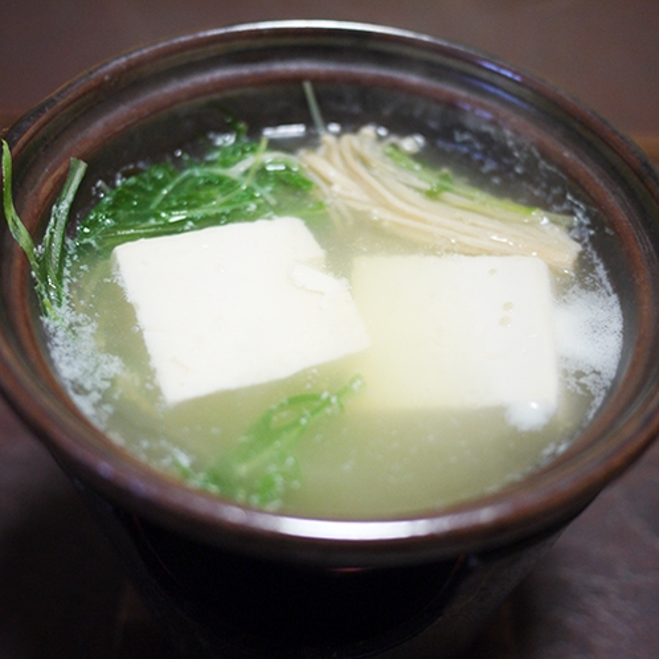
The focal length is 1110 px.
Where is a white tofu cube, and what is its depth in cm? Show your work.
Position in the image: (237, 305)
Edge pixels: (129, 299), (356, 310)
Size in pixels = √((356 − 129)² + (310 − 299)²) = 227 px
True size ≈ 5.6 cm
Depth = focal length × true size ÷ size in pixels = 1110 × 5.6 ÷ 227 = 27.4 cm
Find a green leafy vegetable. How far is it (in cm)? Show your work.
Position in the image: (200, 193)
Edge pixels: (81, 225), (301, 170)
Size in pixels = √((301 − 81)² + (225 − 170)²) = 227 px
True size ≈ 6.3 cm
Depth = focal length × true size ÷ size in pixels = 1110 × 6.3 ÷ 227 = 30.8 cm
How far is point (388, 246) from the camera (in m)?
0.30
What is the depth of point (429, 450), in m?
0.25
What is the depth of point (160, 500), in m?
0.20
